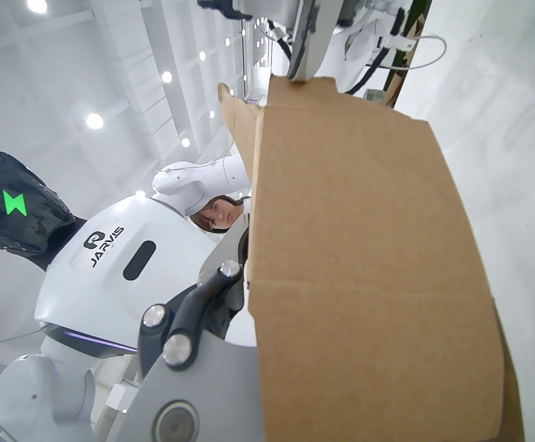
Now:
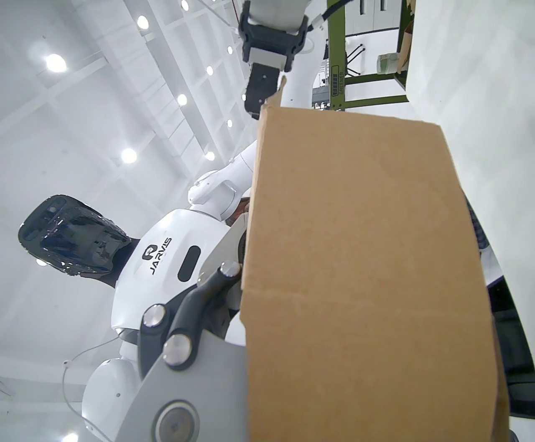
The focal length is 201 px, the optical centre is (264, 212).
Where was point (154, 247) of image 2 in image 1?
[101, 235]
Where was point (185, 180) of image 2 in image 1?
[153, 161]
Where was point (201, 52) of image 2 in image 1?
[197, 35]
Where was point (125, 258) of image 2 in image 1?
[63, 240]
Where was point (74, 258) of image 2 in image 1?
[2, 229]
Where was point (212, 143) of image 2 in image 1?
[189, 130]
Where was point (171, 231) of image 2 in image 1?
[124, 220]
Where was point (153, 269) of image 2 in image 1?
[94, 261]
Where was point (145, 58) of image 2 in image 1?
[137, 24]
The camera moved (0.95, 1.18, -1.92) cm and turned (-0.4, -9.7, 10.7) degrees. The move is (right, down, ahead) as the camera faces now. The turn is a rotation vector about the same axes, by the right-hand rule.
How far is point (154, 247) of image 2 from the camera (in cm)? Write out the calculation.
Same point in image 1: (101, 235)
Lens distortion: too large to triangulate
Depth: about 36.8 cm
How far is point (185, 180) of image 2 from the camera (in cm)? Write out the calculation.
Same point in image 1: (153, 161)
Lens distortion: small
Corrected for the turn = (153, 161) rotated by (0.4, 9.7, -10.7) degrees = (187, 180)
Disparity in x = 187 - 185 = 2 px, too small to triangulate
Depth: about 488.0 cm
